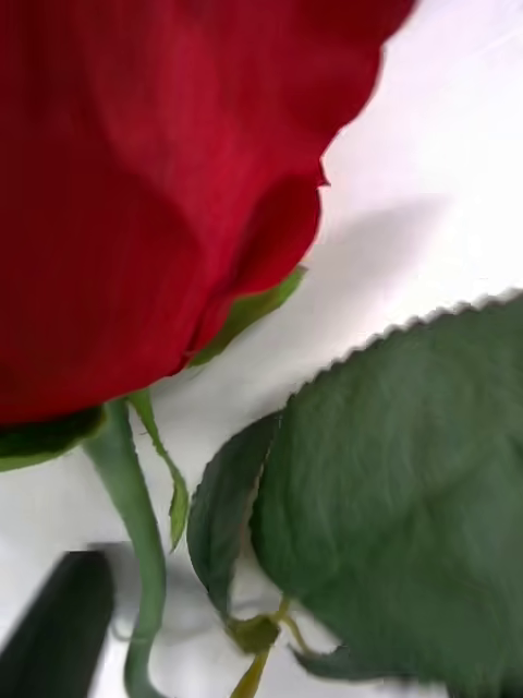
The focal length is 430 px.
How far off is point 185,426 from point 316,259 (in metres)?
0.044

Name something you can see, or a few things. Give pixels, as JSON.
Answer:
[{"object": "bloom", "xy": [162, 185]}]

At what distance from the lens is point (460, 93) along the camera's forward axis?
73 millimetres

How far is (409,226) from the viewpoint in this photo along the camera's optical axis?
0.257 ft

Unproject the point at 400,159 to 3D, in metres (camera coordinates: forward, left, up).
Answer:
(0.076, -0.026, 0.034)

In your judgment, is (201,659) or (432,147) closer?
(432,147)

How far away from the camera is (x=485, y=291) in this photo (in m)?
0.081

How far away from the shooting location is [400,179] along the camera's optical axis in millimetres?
76

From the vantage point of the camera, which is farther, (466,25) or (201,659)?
(201,659)

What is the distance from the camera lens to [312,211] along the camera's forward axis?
79 millimetres

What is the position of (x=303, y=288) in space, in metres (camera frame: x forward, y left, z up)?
(0.082, -0.009, 0.012)

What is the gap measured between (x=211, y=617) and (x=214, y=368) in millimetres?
64

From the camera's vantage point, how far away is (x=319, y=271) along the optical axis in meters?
0.081

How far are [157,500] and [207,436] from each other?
0.020 m

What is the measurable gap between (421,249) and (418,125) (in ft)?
0.069

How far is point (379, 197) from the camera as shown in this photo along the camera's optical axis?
7.7 cm

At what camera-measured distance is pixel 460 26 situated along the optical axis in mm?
70
